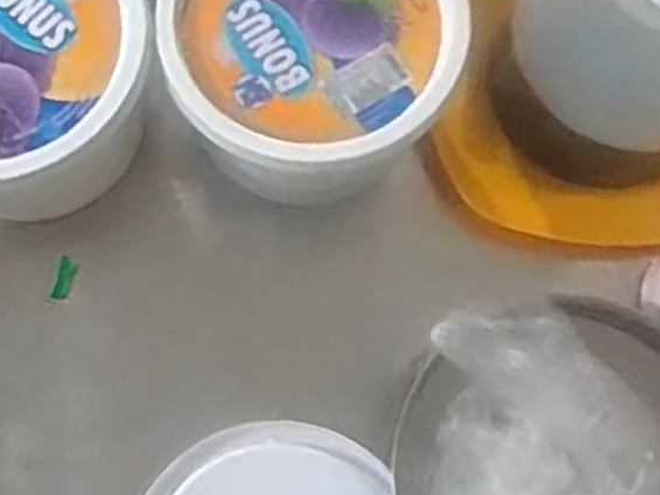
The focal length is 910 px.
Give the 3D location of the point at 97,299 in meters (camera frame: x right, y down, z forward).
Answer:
(-0.148, 0.032, 0.570)

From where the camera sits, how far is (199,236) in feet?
1.908

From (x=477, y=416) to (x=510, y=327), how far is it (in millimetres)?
54

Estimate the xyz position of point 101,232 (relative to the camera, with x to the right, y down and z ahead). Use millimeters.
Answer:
(-147, -10, 579)

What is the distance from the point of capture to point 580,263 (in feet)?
1.992

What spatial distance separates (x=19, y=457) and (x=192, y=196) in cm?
19.1

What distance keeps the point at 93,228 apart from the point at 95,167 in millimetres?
40

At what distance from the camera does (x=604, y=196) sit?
1.973 ft

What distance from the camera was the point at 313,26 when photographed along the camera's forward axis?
51.6 cm

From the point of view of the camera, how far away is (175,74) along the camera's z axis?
1.628ft

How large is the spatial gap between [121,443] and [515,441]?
233mm

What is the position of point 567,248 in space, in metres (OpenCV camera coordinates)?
(0.155, 0.000, 0.608)

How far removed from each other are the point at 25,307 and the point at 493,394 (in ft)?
0.950

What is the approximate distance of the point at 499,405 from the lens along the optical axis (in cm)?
51.9

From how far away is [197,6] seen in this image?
0.514 meters

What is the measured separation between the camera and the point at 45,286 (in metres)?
0.568

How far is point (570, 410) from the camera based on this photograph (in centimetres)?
51.1
